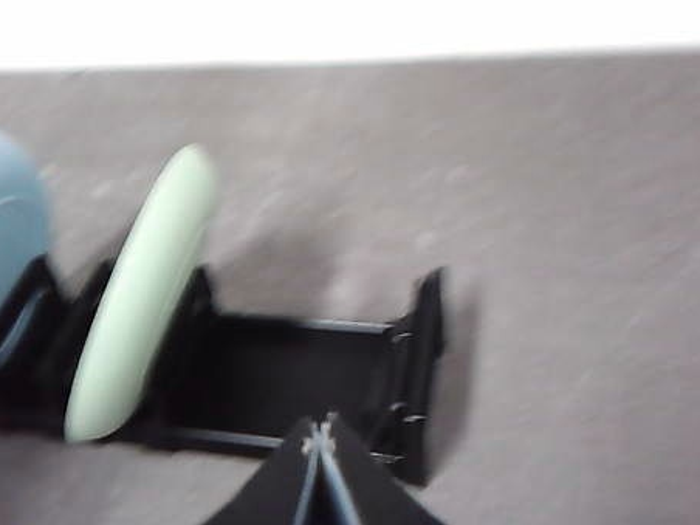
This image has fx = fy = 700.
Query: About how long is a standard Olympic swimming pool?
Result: 50 metres
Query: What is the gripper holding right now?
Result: Nothing, it looks empty.
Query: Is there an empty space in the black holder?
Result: Yes, there is.
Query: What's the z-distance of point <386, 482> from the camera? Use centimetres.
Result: About 10.1 centimeters.
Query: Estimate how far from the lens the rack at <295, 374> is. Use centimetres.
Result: About 50.3 centimeters.
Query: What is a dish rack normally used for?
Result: It holds dishes upright so they can dry or be stored.
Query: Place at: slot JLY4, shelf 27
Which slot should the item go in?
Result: JLY4
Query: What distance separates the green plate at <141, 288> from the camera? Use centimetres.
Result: About 35.6 centimeters.
